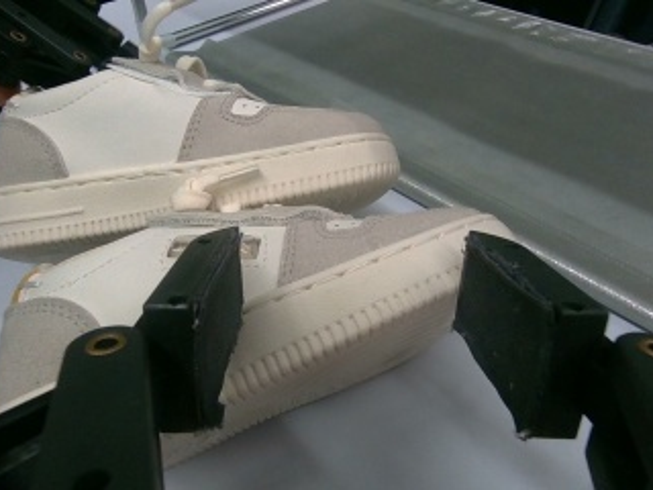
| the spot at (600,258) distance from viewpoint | 8 inches |
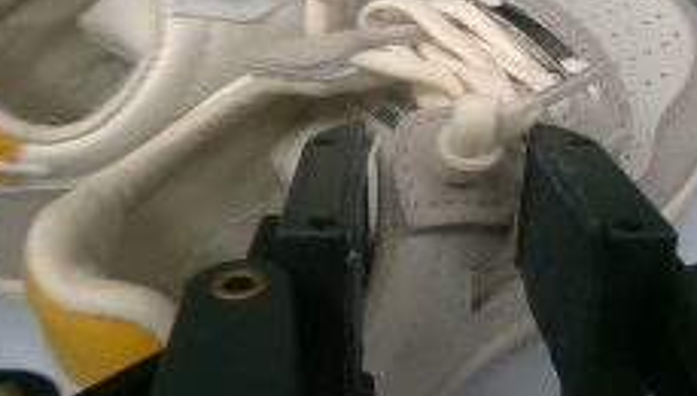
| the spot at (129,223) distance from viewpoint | 4 inches |
